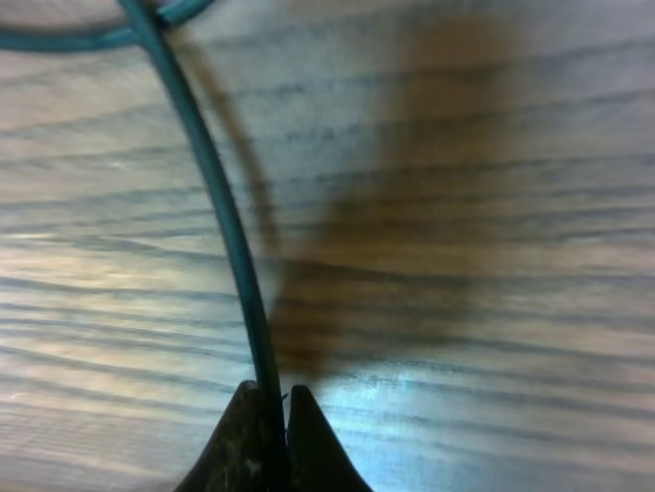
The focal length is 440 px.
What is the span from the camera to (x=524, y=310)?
9.0cm

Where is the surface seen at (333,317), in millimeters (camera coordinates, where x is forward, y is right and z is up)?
(95, 1, -15)

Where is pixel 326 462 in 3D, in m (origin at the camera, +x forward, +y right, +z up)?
(0.062, 0.000, -0.030)

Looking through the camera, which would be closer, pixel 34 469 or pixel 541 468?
pixel 541 468

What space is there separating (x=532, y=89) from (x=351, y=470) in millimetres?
65

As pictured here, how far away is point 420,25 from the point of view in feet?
0.239

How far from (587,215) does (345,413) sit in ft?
0.213

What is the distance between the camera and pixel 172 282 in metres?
0.096

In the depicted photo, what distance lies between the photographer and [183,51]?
7.8 cm

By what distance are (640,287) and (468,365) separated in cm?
3.4

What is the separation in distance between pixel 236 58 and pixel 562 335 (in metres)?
0.082

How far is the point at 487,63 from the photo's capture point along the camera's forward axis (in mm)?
74

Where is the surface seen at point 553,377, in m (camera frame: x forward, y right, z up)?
(0.095, 0.046, -0.027)

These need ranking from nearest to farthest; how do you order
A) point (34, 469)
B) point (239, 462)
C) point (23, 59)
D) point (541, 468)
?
point (239, 462), point (23, 59), point (541, 468), point (34, 469)

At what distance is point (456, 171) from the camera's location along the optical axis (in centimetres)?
8.1

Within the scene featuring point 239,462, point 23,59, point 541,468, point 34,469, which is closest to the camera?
point 239,462

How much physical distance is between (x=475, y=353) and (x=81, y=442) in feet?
0.359

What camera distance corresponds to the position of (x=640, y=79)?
73mm

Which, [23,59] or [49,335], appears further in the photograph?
[49,335]

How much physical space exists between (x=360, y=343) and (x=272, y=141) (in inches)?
1.83

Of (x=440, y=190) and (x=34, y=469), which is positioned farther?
(x=34, y=469)

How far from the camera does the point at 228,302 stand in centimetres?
9.7

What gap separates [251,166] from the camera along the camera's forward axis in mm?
85
